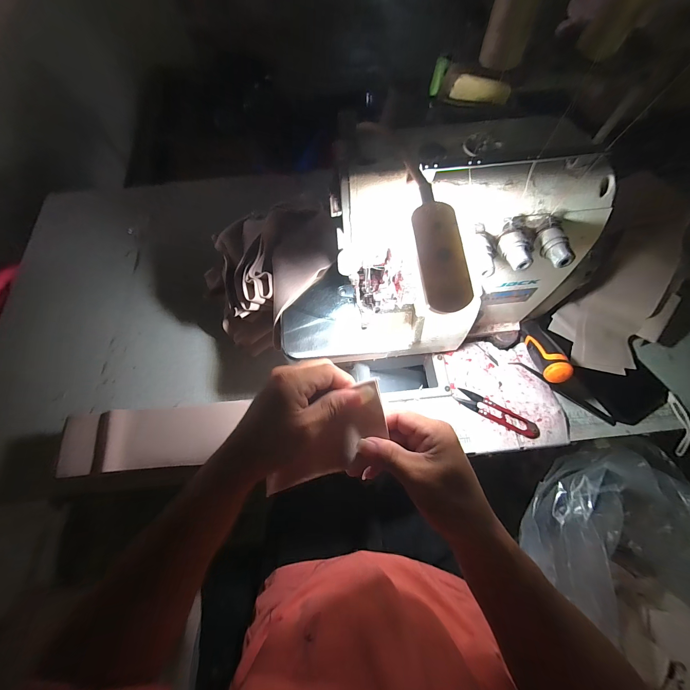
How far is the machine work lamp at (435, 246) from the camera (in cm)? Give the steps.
Endpoints: (412, 162), (446, 313)
Actual size ≈ 10.9 cm
Size in the image = √((446 − 412)² + (313 − 162)²) = 155 px
Focal length ≈ 290 px
Distance = focal length × actual size / size in the image = 290 × 10.9 / 155 = 20.4 cm
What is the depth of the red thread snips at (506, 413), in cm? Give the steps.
Endpoints: (450, 390), (540, 435)
Actual size ≈ 13.0 cm
Size in the image = √((540 − 450)² + (435 − 390)²) = 101 px
Distance = focal length × actual size / size in the image = 290 × 13.0 / 101 = 37.3 cm
